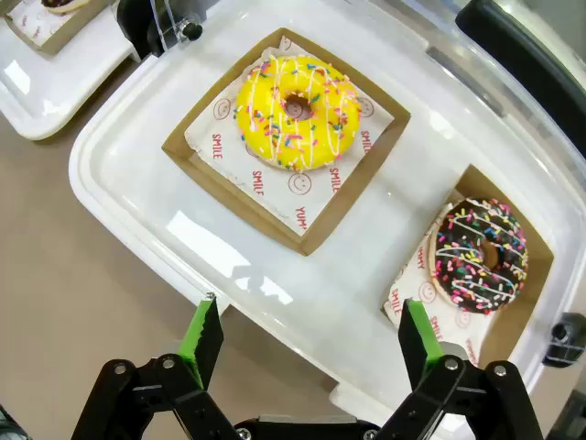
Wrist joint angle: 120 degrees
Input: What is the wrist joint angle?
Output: 120 degrees
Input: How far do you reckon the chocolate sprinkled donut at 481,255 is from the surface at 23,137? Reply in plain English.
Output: Going straight from the chocolate sprinkled donut at 481,255 to the surface at 23,137 covers 15.7 inches.
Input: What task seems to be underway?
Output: Handling donuts in cardboard trays
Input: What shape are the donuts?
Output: Round rings
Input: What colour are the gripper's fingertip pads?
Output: The pads are bright green.
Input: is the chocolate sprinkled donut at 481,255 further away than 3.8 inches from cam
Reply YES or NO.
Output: YES
